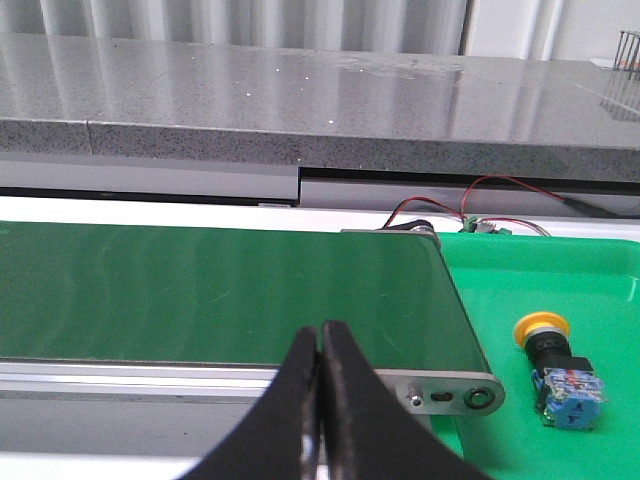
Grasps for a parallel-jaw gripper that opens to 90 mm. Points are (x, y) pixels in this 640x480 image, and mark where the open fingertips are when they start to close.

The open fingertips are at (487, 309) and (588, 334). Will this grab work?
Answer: No

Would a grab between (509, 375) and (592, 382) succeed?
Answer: Yes

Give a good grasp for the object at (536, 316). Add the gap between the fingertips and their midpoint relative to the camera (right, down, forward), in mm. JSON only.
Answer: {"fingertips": [[500, 337], [613, 425]], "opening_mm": 90, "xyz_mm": [160, 102, 340]}

